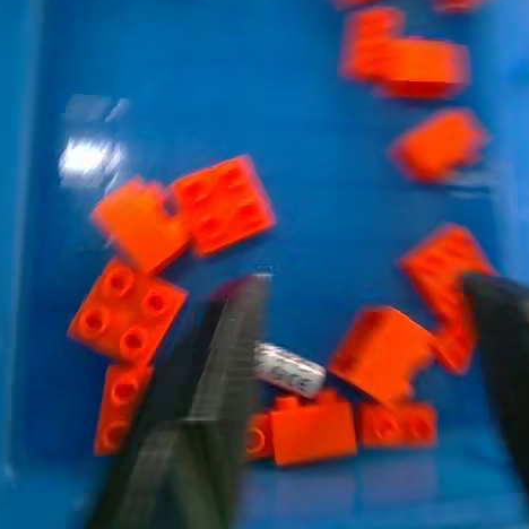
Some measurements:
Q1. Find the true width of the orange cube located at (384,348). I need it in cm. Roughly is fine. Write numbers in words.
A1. Three centimetres

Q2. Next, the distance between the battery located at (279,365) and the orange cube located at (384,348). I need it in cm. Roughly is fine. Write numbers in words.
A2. Four centimetres

